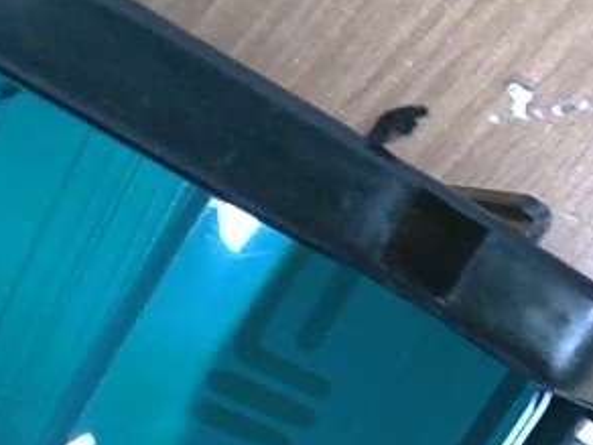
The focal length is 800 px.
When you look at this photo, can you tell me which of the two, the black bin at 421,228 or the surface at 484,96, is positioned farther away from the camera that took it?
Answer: The surface at 484,96
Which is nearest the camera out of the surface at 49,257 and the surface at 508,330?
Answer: The surface at 508,330
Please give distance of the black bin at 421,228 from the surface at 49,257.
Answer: About 7.7 cm
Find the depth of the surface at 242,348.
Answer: About 12.5 cm
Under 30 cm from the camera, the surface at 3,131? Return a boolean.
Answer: True
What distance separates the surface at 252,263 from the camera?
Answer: About 12.2 cm
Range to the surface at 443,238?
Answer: About 6.5 cm
